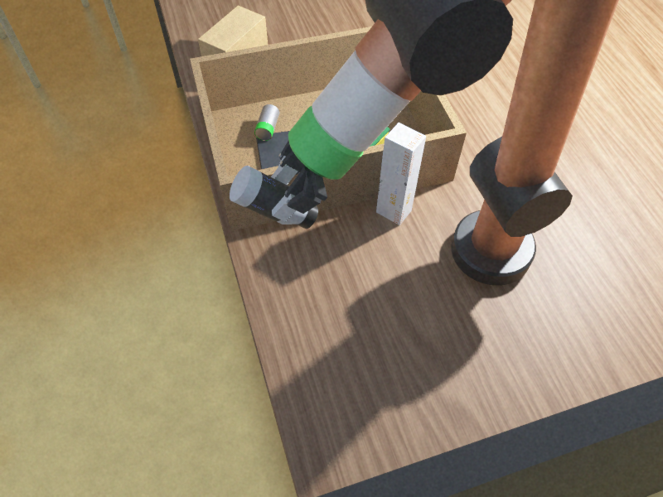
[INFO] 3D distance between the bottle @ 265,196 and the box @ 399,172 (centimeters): 31.9
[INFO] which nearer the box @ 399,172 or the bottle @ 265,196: bottle
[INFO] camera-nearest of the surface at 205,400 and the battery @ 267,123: battery @ 267,123
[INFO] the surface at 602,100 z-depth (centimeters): 117.1
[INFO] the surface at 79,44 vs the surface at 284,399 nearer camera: surface at 284,399
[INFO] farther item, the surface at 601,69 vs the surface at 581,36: surface at 601,69
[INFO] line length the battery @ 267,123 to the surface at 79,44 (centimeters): 187.2
